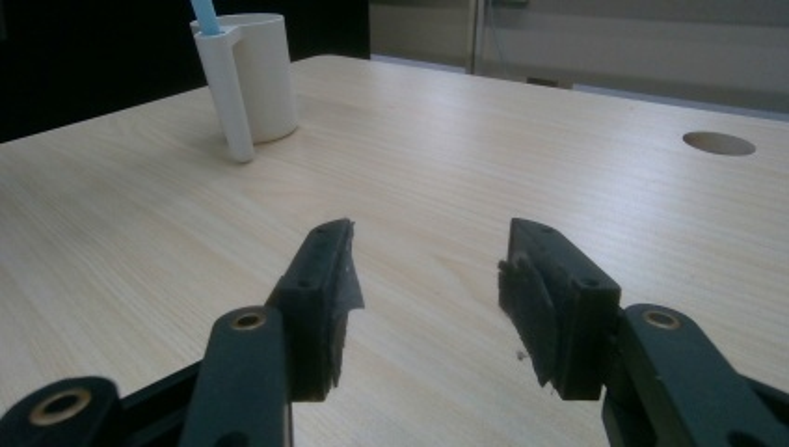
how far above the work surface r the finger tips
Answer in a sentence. The drop is 0.072 m.
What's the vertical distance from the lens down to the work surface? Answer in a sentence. It's 0.144 m up.
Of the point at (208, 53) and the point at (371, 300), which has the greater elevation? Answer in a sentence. It's the point at (208, 53).
